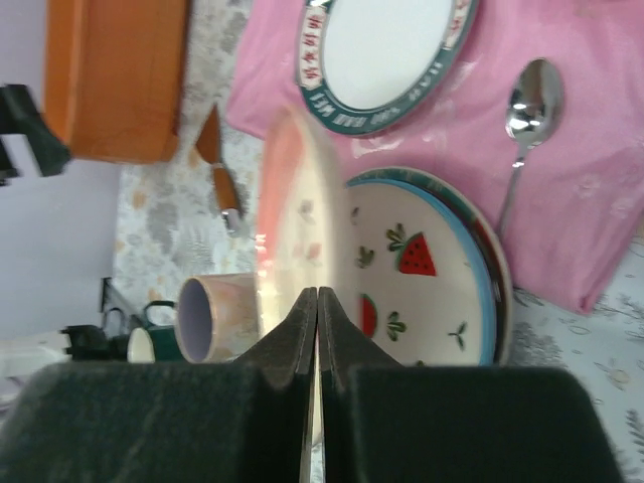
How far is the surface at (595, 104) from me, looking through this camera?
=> 23.2 centimetres
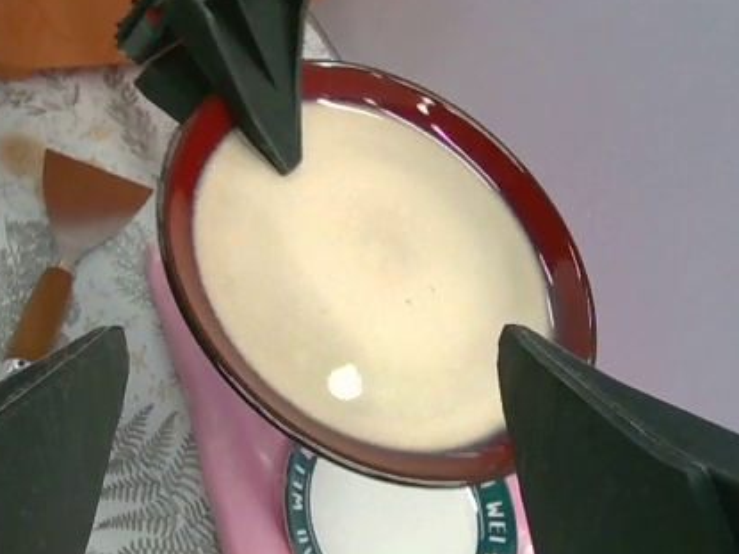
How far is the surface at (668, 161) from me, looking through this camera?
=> 57.5 centimetres
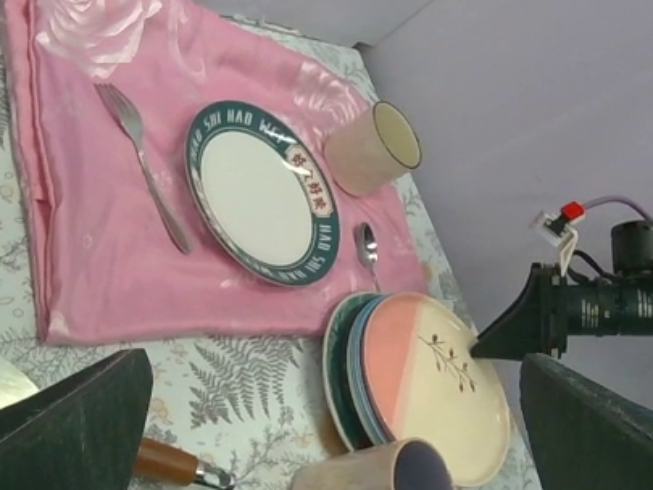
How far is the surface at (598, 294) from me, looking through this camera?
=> 64.7 centimetres
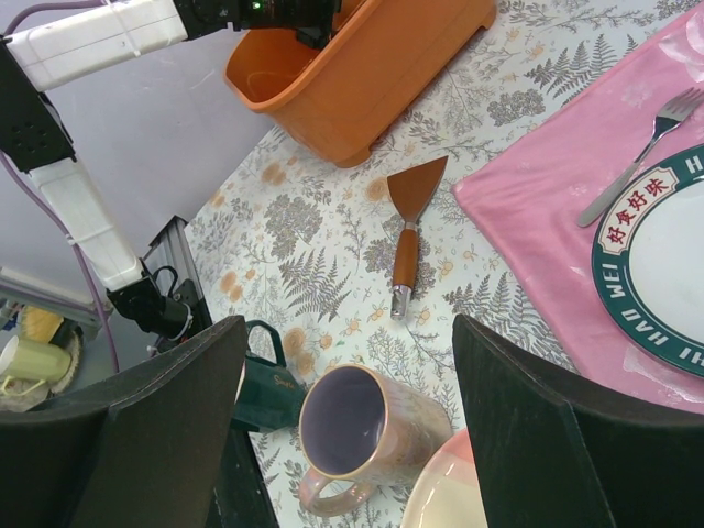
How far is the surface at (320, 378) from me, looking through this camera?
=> 36.1 centimetres
